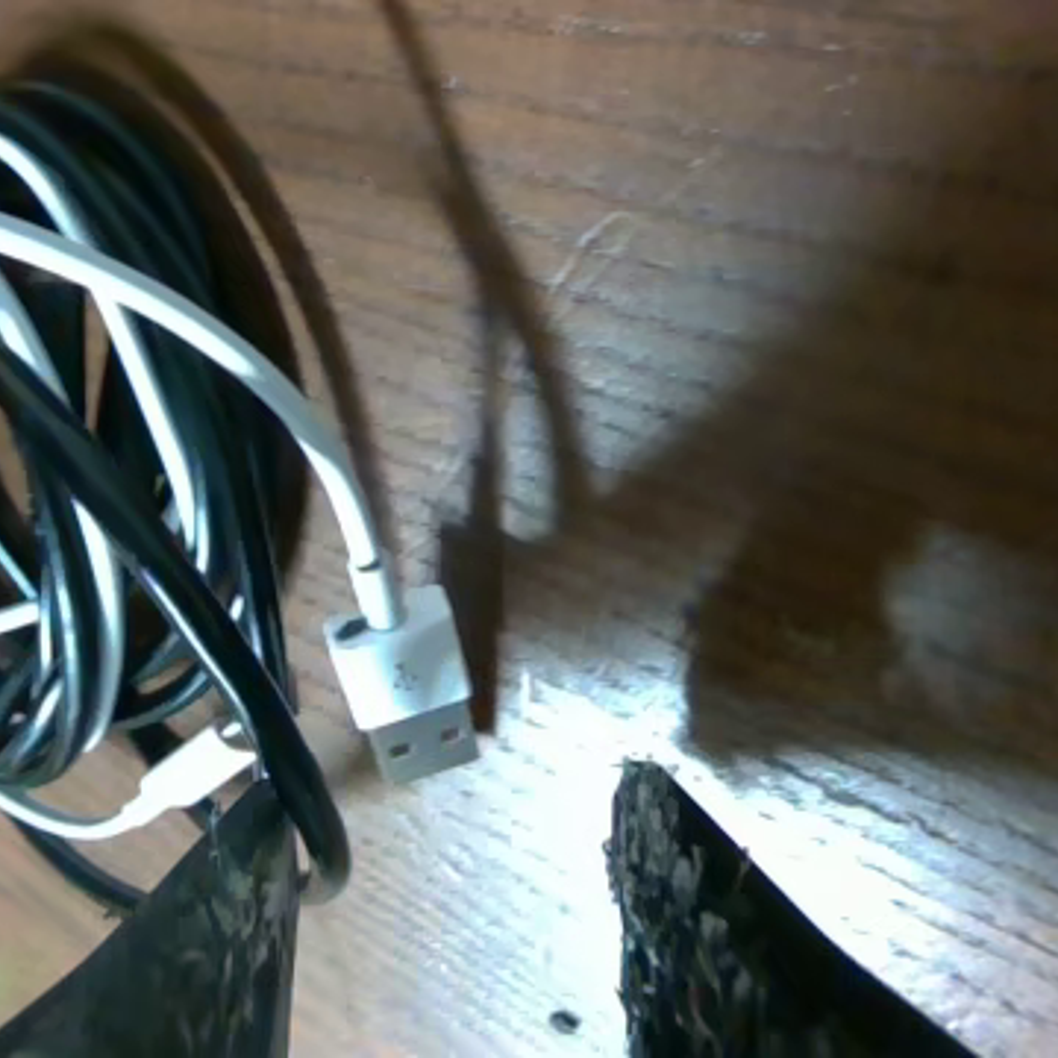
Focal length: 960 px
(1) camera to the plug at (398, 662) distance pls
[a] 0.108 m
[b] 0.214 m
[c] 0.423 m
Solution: [a]
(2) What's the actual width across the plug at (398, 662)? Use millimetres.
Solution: 14 mm
